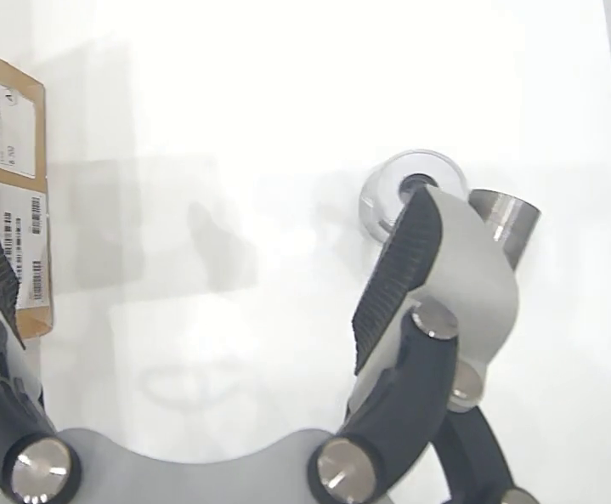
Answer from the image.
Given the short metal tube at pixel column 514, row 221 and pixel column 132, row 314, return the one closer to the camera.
The short metal tube at pixel column 514, row 221
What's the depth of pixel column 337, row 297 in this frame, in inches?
12 in
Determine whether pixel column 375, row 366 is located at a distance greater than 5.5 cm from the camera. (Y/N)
Y
